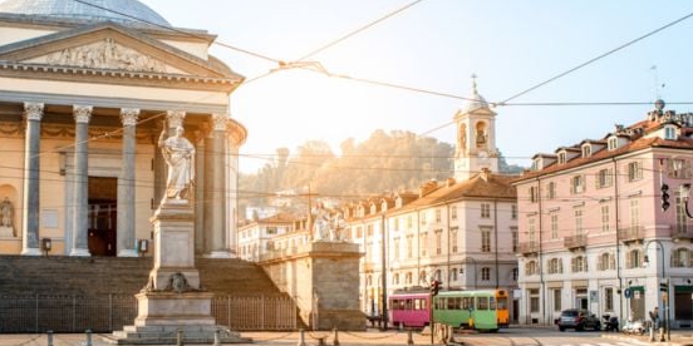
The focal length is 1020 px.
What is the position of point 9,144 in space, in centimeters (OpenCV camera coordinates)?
(-1928, -162, 5761)

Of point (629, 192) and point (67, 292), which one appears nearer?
point (67, 292)

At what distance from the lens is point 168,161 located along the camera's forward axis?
1225 inches

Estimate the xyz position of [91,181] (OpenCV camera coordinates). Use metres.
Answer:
(-15.14, 0.48, 59.81)

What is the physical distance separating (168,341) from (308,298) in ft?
50.7

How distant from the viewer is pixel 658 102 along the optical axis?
219 feet

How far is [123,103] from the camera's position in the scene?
173ft

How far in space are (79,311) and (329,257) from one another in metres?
10.9

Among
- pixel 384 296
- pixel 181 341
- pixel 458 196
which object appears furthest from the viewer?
pixel 458 196

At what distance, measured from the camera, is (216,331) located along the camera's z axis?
29881 mm

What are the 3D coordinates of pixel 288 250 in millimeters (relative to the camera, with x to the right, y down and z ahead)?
(-2790, 3690, 48410)

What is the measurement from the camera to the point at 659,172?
195 ft

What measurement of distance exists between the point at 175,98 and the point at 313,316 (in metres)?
15.8

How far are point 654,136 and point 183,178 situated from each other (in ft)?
129

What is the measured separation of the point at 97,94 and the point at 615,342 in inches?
1131

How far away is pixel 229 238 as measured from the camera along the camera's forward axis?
63.2 meters

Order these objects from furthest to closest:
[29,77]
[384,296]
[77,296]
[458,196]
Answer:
[458,196] → [384,296] → [29,77] → [77,296]

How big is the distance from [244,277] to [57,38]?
15627 millimetres

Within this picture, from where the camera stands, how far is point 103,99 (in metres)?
52.5

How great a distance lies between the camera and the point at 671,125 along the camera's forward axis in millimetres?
61834

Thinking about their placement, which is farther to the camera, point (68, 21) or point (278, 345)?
point (68, 21)

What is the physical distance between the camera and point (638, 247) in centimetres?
6079
